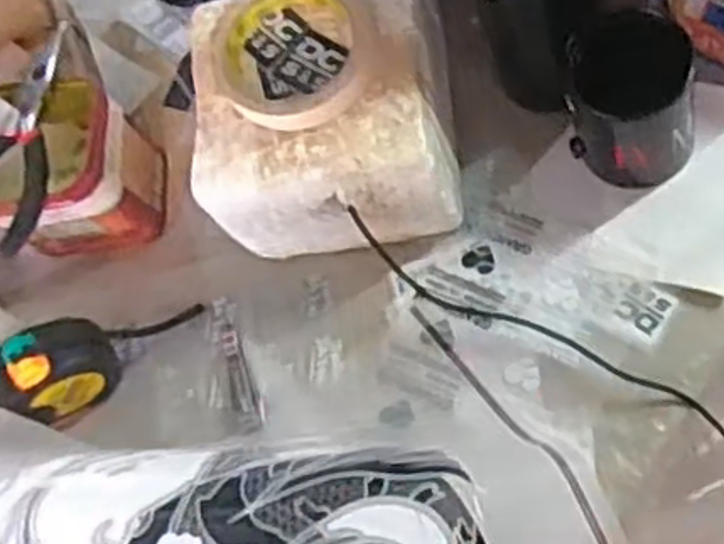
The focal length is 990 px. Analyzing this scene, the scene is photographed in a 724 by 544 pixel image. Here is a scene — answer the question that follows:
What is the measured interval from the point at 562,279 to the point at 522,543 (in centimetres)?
16.8

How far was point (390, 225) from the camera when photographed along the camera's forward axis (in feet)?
2.154

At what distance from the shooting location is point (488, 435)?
0.621 m

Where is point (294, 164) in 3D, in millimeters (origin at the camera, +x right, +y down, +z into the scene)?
(-35, -62, 593)

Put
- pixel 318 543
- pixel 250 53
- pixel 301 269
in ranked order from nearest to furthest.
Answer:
pixel 318 543
pixel 250 53
pixel 301 269

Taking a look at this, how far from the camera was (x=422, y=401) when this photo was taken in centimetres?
64.3

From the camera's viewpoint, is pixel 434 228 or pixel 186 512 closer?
pixel 186 512

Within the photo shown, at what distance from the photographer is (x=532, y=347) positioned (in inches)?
24.64

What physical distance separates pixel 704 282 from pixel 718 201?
59mm

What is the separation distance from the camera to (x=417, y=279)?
0.665 metres

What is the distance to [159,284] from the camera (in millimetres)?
731

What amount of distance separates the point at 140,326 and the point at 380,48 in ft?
0.846

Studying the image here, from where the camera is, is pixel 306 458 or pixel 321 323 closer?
pixel 306 458

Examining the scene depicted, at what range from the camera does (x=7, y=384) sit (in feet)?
2.201

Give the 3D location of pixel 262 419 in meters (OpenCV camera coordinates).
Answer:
(-0.058, 0.093, 0.668)

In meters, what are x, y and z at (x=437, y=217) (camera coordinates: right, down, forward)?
(0.049, -0.035, 0.633)

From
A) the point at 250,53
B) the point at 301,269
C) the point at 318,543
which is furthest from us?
the point at 301,269

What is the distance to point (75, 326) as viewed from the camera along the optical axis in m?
0.674

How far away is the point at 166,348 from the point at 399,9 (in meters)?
0.272

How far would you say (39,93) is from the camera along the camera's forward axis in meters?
0.666

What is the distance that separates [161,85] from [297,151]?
0.720ft

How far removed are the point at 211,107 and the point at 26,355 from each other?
18.3cm
